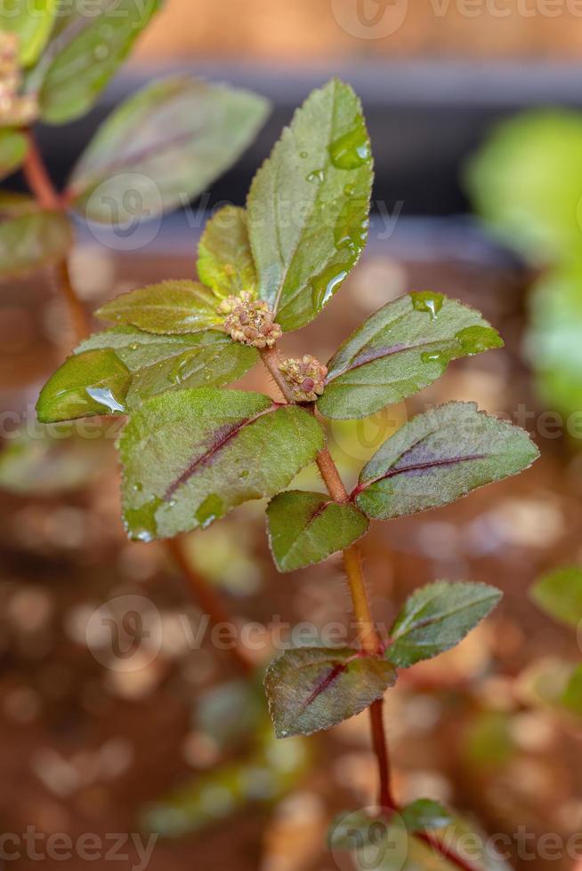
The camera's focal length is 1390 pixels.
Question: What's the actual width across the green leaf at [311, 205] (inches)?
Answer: The green leaf at [311, 205]: about 0.6 in.

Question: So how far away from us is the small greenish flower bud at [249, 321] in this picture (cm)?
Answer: 18.0 cm or so.

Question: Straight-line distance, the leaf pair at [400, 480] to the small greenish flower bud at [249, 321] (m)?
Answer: They're about 0.028 m apart.

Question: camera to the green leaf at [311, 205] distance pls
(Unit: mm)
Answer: Roughly 185 mm from the viewpoint.

